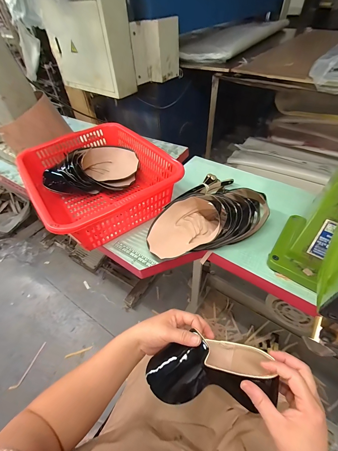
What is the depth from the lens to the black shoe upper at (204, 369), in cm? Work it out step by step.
Edge pixels: (147, 363), (279, 377)
Real span parallel to the image plane: about 20.2 cm
Span in the image = sqrt((279 - 147)^2 + (377 - 363)^2) = 133 px
Focal length: about 210 px
Distance from the camera = focal length * real span / span in the image = 210 * 20.2 / 133 = 31.9 cm
